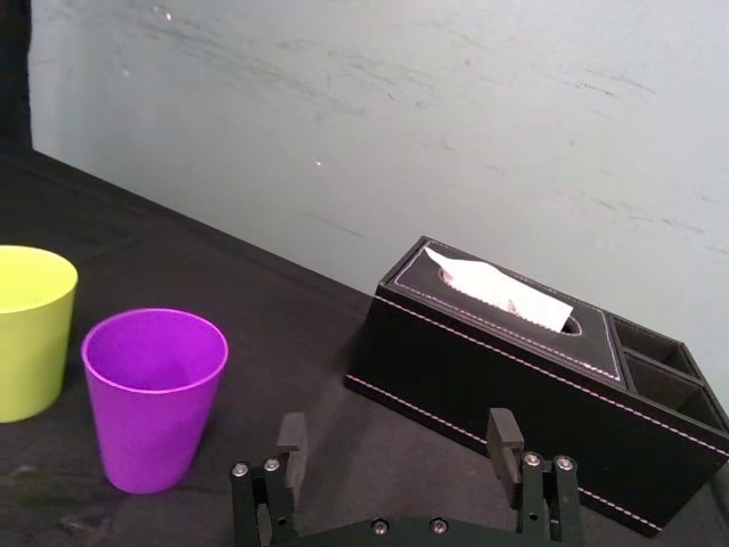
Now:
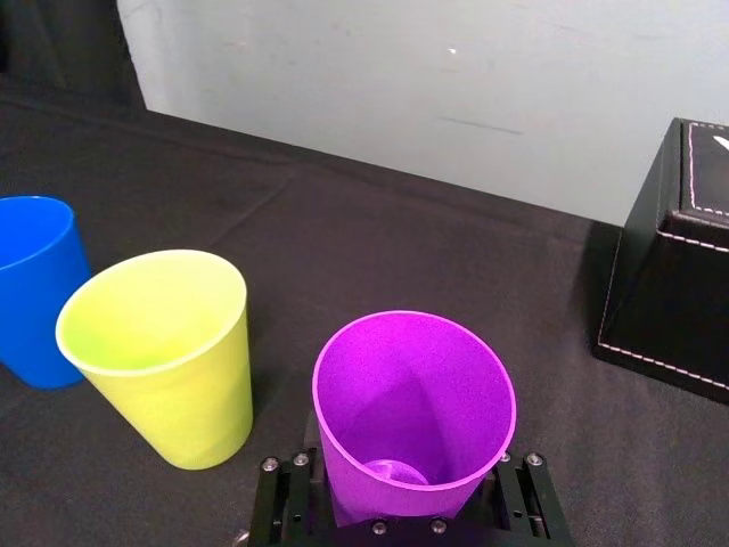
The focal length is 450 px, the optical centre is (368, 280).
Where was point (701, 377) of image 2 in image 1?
[406, 404]
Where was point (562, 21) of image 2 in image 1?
[397, 160]
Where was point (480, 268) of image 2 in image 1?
[283, 319]
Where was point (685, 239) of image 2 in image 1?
[386, 301]
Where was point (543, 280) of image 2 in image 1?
[328, 334]
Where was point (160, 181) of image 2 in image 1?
[25, 209]
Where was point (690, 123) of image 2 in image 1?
[430, 240]
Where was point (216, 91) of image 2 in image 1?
[109, 149]
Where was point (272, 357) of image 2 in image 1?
hidden
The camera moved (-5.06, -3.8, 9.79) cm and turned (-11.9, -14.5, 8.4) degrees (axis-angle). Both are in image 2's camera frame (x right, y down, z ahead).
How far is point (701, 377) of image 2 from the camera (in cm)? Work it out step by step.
In image 1: (406, 404)
Lens distortion: small
Corrected for the turn = (406, 404) rotated by (11.9, 14.5, -8.4) degrees = (534, 296)
Parallax in x = 534 - 701 = -167 px
Pixels from centre = 534 - 368 = 166 px
Depth = (focal length * move right - pixels from centre * move ahead) / parallax = (450 * (-5.06) - 166 * 9.79) / (-167) = (-2277 - 1625.14) / (-167) = -3902.14 / (-167) = 23.4 cm
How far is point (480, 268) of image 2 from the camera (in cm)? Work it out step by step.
In image 1: (283, 319)
Lens distortion: small
Corrected for the turn = (283, 319) rotated by (11.9, 14.5, -8.4) degrees = (398, 229)
Parallax in x = 398 - 480 = -82 px
Pixels from centre = 398 - 368 = 30 px
Depth = (focal length * move right - pixels from centre * move ahead) / parallax = (450 * (-5.06) - 30 * 9.79) / (-82) = (-2277 - 293.7) / (-82) = -2570.7 / (-82) = 31.3 cm
